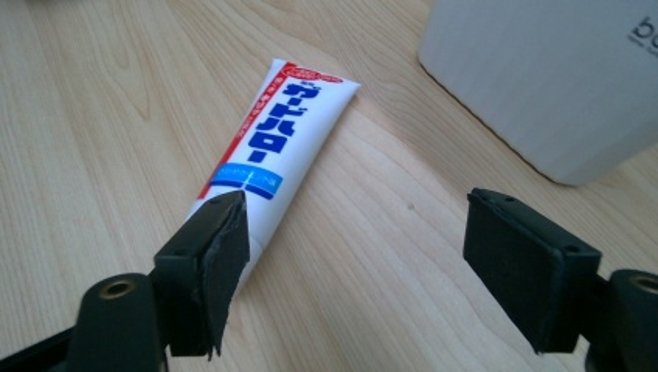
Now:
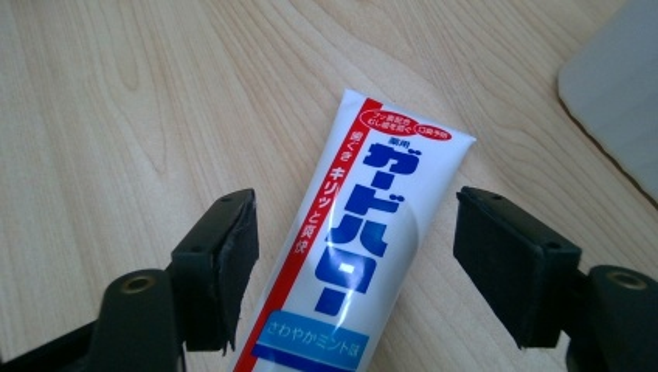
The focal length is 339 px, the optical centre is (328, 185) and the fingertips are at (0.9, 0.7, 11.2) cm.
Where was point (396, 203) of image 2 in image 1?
[302, 111]
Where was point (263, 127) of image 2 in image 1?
[218, 87]
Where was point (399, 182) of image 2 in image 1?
[305, 102]
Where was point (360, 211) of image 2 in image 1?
[279, 115]
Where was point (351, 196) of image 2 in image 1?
[273, 109]
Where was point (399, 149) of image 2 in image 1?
[307, 86]
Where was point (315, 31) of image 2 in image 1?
[255, 29]
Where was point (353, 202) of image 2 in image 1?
[274, 111]
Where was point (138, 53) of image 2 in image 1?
[128, 45]
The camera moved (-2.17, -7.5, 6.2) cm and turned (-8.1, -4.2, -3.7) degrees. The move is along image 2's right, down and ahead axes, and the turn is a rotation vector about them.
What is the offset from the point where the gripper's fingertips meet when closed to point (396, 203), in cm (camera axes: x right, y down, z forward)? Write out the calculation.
Match in image 1: (302, 111)
Lens distortion: small
With the camera's turn undone = (302, 111) rotated by (8.1, 4.2, 3.7) degrees = (333, 58)
Shift in y = 58 − 203 = -145 px
Pixels from centre = 58 − 185 = -127 px
Depth = (focal length × move down − pixels from centre × move ahead) / shift = (339 × (-7.5) − (-127) × 6.2) / (-145) = (-2542.5 − (-787.4)) / (-145) = -1755.1 / (-145) = 12.1 cm
Right of the camera = (x − centre x) × depth / focal length = (396 − 328) × 12.1 / 339 = 2.4 cm
Down from the camera = (y − centre y) × depth / focal length = (203 − 185) × 12.1 / 339 = 0.6 cm
Offset = (right, down, depth) − fingertips = (2.4, 0.6, 12.1) − (0.9, 0.7, 11.2) = (1.5, -0.1, 0.9) cm
Would closing now pinch that exact spot? maybe
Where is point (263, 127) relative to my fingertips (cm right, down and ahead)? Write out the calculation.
Match in image 1: (218, 87)
Lens distortion: small
With the camera's turn undone = (218, 87) rotated by (8.1, 4.2, 3.7) degrees = (248, 29)
Shift in y = 29 − 127 = -98 px
Pixels from centre = 29 − 185 = -156 px
Depth = (focal length × move down − pixels from centre × move ahead) / shift = (339 × (-7.5) − (-156) × 6.2) / (-98) = (-2542.5 − (-967.2)) / (-98) = -1575.3 / (-98) = 16.1 cm
Right of the camera = (x − centre x) × depth / focal length = (263 − 328) × 16.1 / 339 = -3.1 cm
Down from the camera = (y − centre y) × depth / focal length = (127 − 185) × 16.1 / 339 = -2.8 cm
Offset = (right, down, depth) − fingertips = (-3.1, -2.8, 16.1) − (0.9, 0.7, 11.2) = (-4.0, -3.5, 4.9) cm
Would closing now pinch that exact spot? no
